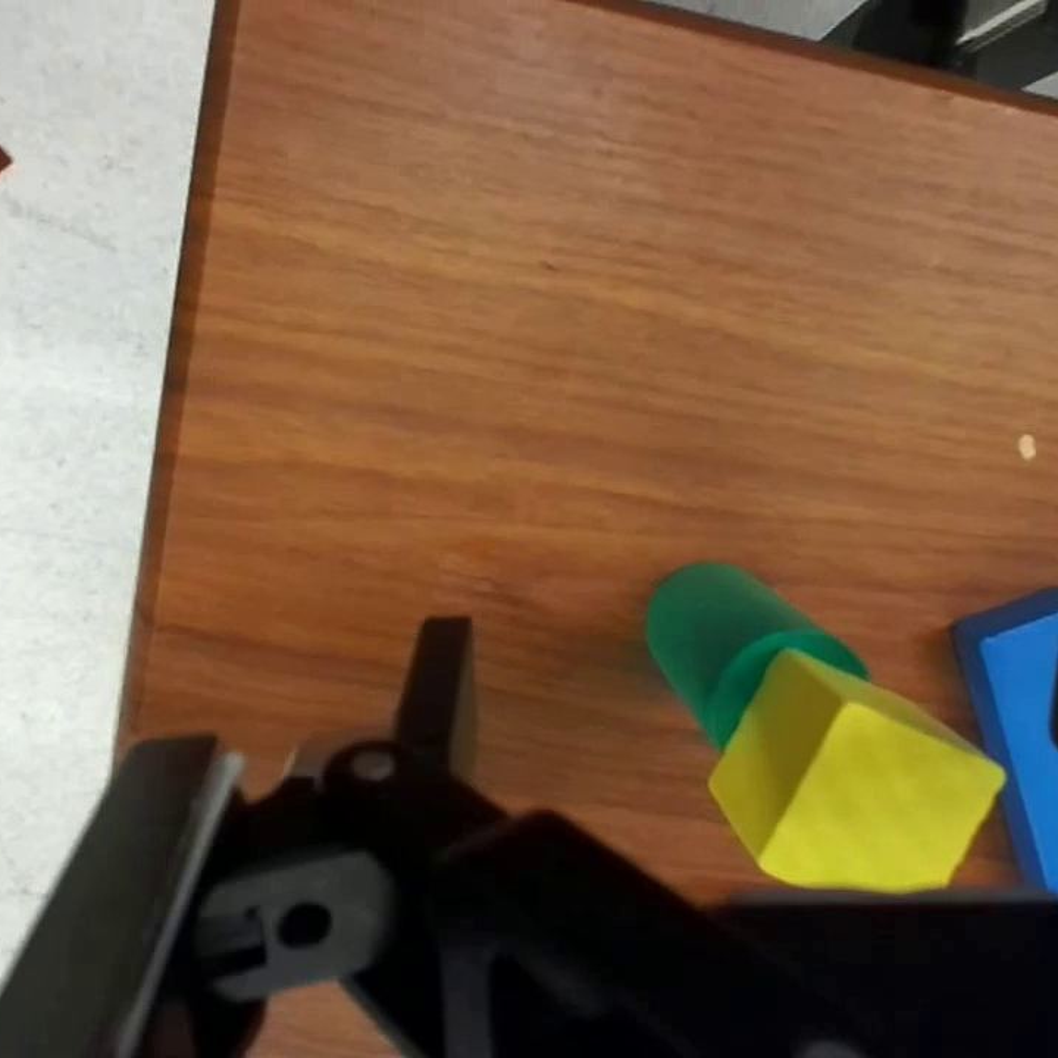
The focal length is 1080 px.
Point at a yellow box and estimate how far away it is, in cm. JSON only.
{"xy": [854, 788], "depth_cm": 14.4}
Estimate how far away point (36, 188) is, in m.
0.912
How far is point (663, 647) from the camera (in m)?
0.225
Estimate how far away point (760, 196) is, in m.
0.234
